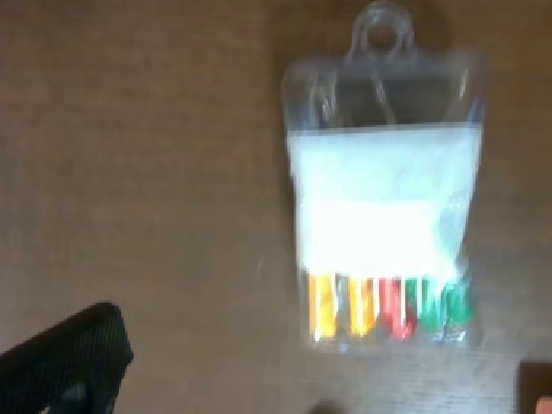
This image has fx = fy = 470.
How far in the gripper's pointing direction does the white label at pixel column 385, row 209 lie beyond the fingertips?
Looks like 66mm.
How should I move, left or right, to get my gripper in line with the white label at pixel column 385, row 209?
Should be right.
